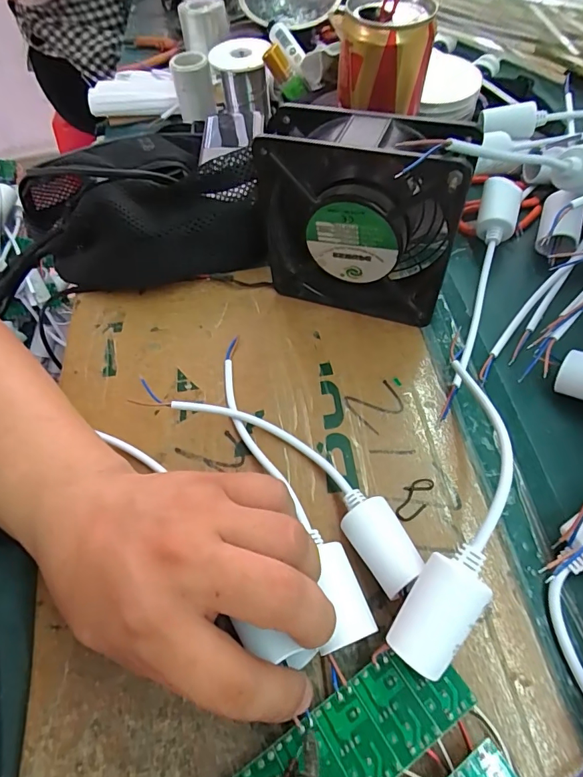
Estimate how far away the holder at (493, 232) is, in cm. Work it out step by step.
Edges: (496, 177), (444, 417)
Physical size ≈ 17.3 cm
Apparent size = √((496 - 444)² + (417 - 177)²) = 246 px
Focal length ≈ 430 px
Depth = focal length · physical size / apparent size = 430 · 17.3 / 246 = 30.2 cm
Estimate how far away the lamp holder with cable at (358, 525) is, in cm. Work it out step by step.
Edges: (141, 379), (398, 594)
Physical size ≈ 19.3 cm
Apparent size = √((398 - 141)² + (594 - 379)²) = 335 px
Depth = focal length · physical size / apparent size = 430 · 19.3 / 335 = 24.8 cm
